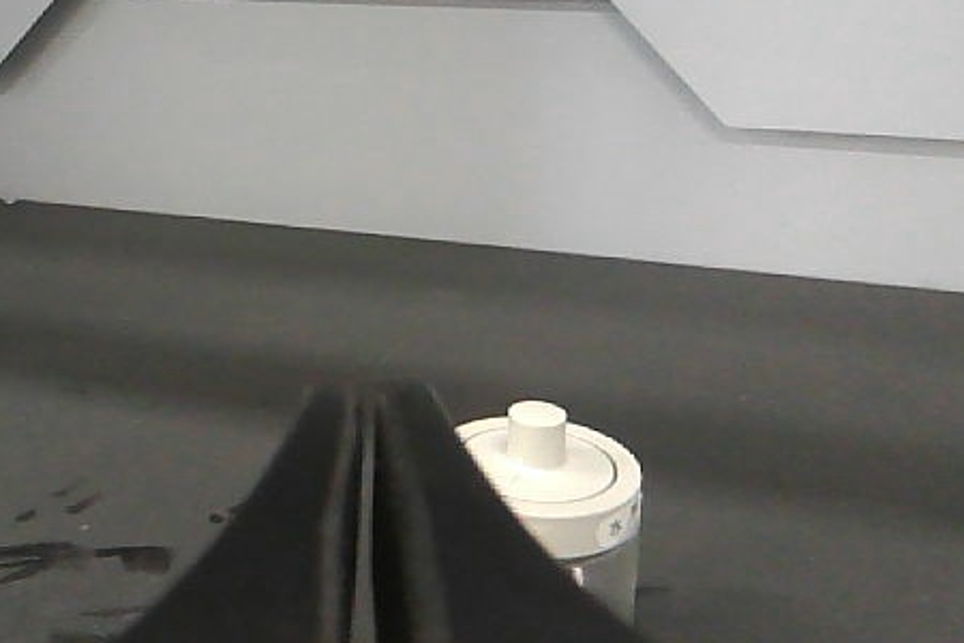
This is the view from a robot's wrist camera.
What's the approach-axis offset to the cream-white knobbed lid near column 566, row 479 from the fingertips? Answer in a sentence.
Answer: The forward distance from the fingertips along the gripper's axis to the cream-white knobbed lid near column 566, row 479 is 0.226 metres.
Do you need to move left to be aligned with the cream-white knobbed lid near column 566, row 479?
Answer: nope
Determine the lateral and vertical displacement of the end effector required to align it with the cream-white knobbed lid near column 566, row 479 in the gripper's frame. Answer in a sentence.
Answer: To line the gripper up with the cream-white knobbed lid near column 566, row 479 in its own frame, it should move 0.075 metres right and 0.168 metres down.
